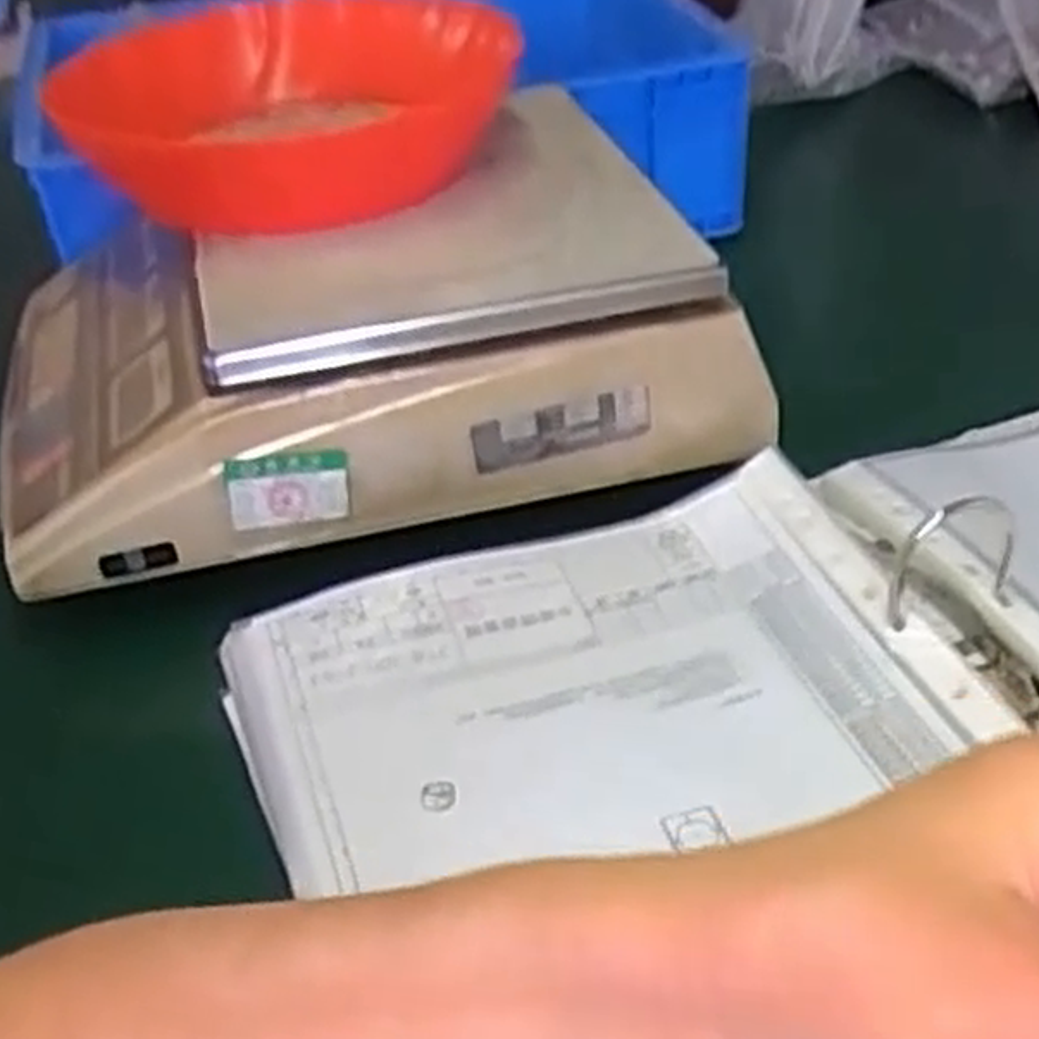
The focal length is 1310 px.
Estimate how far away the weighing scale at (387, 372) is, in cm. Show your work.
Edges: (0, 464), (748, 318)
Real span ≈ 37.0 cm
Apparent span = √((748 − 0)² + (464 − 318)²) = 762 px
Distance from the camera = focal length × real span ÷ apparent span = 1310 × 37.0 ÷ 762 = 63.6 cm
